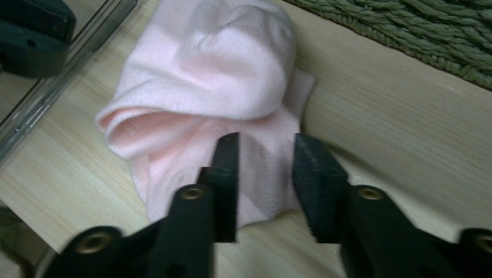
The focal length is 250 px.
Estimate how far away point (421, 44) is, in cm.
10.9
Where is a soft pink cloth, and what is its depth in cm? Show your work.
Position in the image: (209, 75)
Endpoints: (109, 103), (300, 116)
Size in the image = sqrt((300 - 109)**2 + (116 - 103)**2) = 191 px
True size ~ 8.4 cm
Distance from the camera = focal length * true size / size in the image = 250 * 8.4 / 191 = 11.0 cm
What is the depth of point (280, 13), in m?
0.10
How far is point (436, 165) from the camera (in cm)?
11.2
